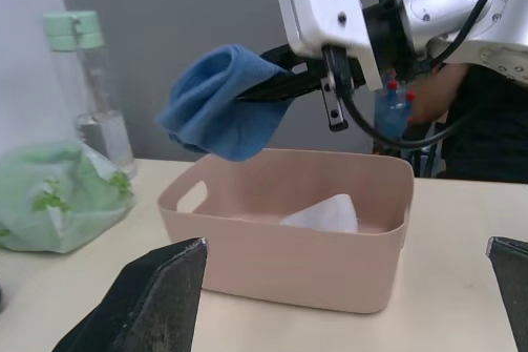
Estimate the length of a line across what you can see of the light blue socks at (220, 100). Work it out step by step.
Real size ≈ 7.9 cm
Endpoints: (179, 77), (275, 131)
Size in the image = √((275 - 179)² + (131 - 77)²) = 110 px
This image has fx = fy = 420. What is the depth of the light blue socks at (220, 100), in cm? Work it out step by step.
Depth = focal length · real size / size in the image = 420 · 7.9 / 110 = 30.2 cm
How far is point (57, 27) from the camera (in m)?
0.540
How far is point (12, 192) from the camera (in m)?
0.494
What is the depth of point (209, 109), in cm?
28.3
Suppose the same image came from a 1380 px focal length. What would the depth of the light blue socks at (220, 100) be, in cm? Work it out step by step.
Depth = focal length · real size / size in the image = 1380 · 7.9 / 110 = 99.1 cm
